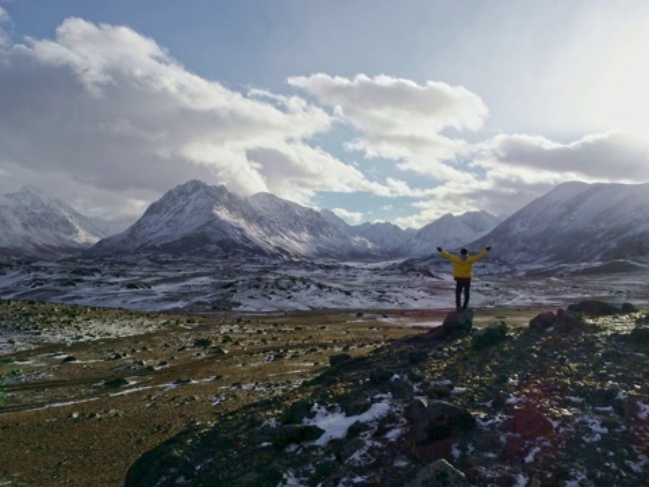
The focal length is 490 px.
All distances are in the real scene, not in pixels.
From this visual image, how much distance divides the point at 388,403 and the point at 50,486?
1101 centimetres

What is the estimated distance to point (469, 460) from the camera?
11.7 meters

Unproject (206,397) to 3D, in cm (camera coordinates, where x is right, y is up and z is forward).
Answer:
(-593, -774, 2461)

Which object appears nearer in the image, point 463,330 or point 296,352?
point 463,330

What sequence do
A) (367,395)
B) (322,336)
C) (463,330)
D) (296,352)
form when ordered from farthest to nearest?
(322,336)
(296,352)
(463,330)
(367,395)

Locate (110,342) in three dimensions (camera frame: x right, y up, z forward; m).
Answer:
(-19.50, -9.09, 44.88)

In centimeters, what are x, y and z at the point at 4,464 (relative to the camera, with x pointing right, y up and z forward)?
(-1146, -795, 1777)

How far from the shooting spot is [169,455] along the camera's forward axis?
1492 centimetres

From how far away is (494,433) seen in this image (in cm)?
1262

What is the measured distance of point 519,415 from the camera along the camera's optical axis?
13.2 meters

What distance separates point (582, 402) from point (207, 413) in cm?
1503

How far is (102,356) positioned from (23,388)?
878 cm

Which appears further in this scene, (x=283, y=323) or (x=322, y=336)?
(x=283, y=323)

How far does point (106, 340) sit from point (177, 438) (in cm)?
3342

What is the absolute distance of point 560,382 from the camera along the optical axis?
15018 millimetres

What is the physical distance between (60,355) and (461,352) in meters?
32.9

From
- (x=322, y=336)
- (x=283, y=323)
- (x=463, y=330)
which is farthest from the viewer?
(x=283, y=323)

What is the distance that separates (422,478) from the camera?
10.7 metres

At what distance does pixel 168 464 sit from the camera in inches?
575

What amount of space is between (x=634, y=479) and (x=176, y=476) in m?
11.7

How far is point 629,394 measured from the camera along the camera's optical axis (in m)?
13.7

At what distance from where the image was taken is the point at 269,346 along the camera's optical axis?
42.5m
